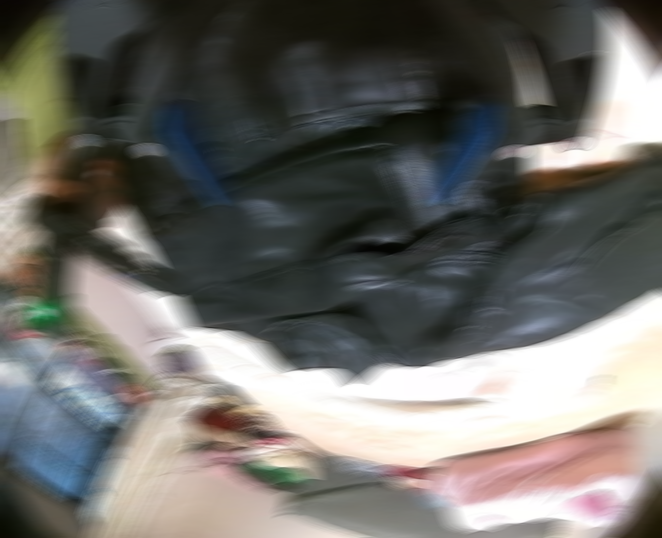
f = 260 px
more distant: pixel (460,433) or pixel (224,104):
pixel (460,433)
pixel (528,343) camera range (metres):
0.20
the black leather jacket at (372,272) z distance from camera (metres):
0.19
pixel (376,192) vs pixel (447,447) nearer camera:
pixel (376,192)
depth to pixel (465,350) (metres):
0.23
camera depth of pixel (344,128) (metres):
0.15
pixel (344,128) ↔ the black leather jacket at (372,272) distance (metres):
0.11
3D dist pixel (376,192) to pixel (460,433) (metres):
0.67
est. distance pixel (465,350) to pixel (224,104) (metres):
0.32
